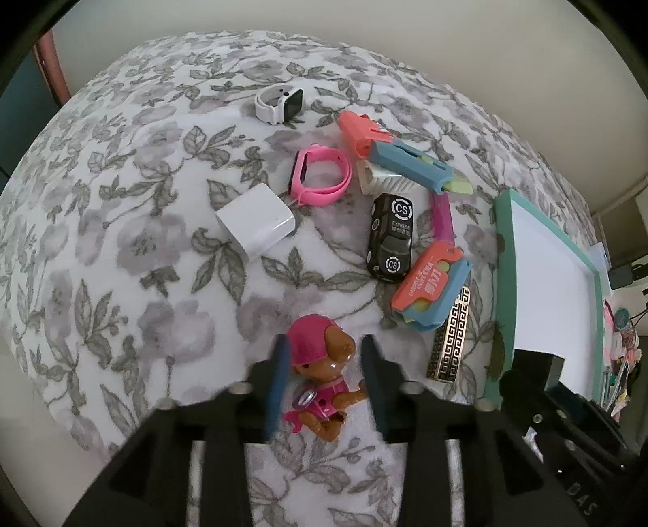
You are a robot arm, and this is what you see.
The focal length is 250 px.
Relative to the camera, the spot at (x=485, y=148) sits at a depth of 26.3 cm.
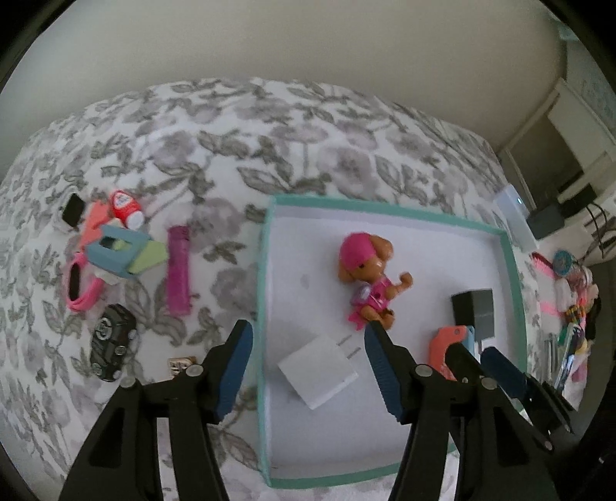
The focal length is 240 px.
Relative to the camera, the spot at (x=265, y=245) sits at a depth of 17.3 cm.
